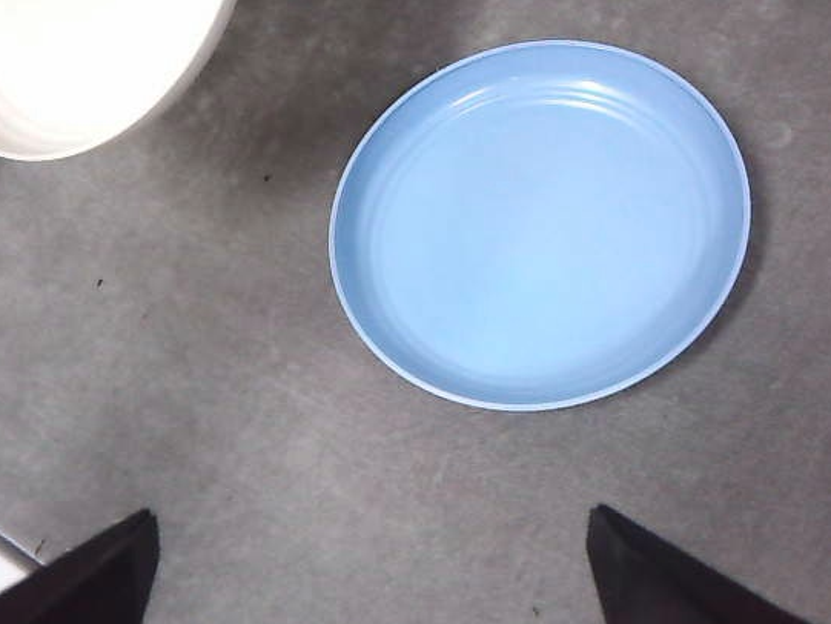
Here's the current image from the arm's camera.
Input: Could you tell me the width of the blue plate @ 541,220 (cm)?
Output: Roughly 20.0 centimeters
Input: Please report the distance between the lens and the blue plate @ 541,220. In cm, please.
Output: Roughly 35.8 centimeters
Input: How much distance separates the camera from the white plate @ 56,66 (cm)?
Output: Roughly 36.1 centimeters
